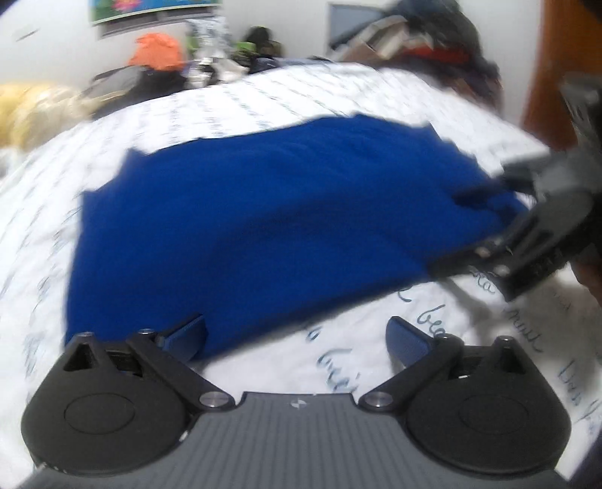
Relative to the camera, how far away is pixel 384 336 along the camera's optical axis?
14.1 centimetres

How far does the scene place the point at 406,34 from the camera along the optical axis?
1.226 meters

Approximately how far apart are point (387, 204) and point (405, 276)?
0.228 feet

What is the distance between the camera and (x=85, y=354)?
0.072 m

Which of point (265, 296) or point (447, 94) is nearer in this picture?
point (265, 296)

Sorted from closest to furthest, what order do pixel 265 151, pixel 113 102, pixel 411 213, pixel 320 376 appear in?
pixel 320 376 → pixel 411 213 → pixel 265 151 → pixel 113 102

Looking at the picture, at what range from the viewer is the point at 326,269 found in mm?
170

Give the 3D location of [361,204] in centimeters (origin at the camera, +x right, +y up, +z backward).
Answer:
(5.1, 3.6, -20.9)

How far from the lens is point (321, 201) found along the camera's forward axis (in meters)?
0.207

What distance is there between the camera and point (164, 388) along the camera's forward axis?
5.9 cm

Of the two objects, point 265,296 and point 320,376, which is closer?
point 320,376

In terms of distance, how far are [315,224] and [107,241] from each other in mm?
157

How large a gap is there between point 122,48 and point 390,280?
7.793 feet

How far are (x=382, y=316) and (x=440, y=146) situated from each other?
280 millimetres

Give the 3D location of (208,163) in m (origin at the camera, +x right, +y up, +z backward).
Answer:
(-0.084, 0.084, -0.251)

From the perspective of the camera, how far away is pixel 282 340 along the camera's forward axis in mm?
141

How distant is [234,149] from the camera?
10.94 inches
